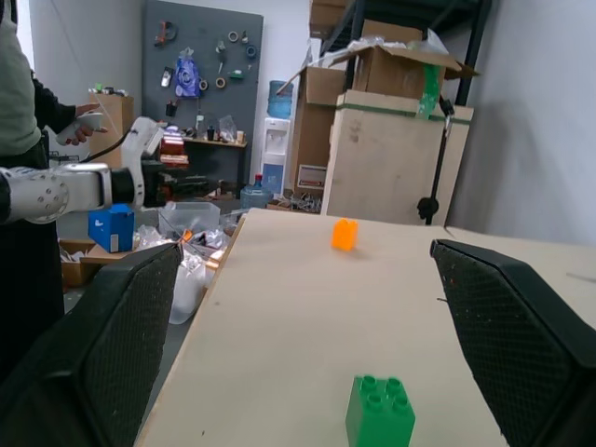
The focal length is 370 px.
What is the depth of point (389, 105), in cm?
113.9
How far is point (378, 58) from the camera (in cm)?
111.3
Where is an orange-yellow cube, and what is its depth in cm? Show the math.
Location: (345, 233)
Edge pixels: (342, 251), (346, 219)
Size in pixels = √((346 - 342)² + (251 - 219)²) = 32 px
Actual size ≈ 5.1 cm
Distance from the camera = focal length × actual size / size in pixels = 370 × 5.1 / 32 = 59.0 cm
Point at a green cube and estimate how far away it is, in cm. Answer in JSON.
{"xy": [380, 410], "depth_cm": 21.1}
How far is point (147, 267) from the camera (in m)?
0.080
